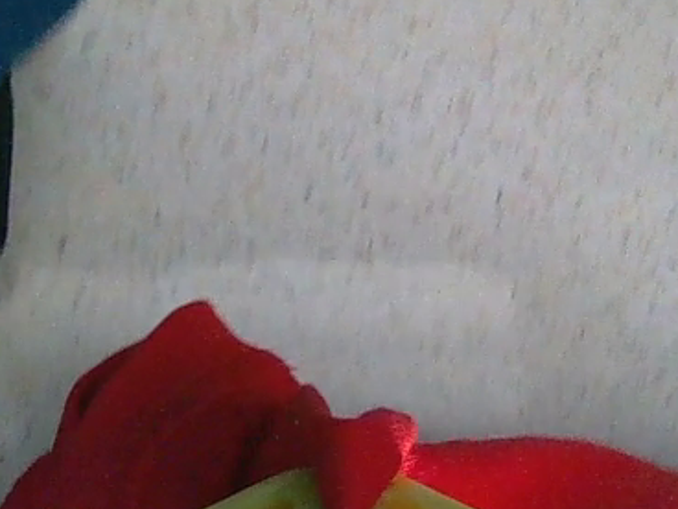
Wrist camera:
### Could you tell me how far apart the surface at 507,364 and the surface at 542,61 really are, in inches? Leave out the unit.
5.5

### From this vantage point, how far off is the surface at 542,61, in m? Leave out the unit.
0.329

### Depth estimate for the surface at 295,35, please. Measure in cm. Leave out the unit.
28.7

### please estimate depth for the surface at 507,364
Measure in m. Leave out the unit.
0.296

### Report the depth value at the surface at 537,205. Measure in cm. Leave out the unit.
31.5

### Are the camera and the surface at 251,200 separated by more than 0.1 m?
yes

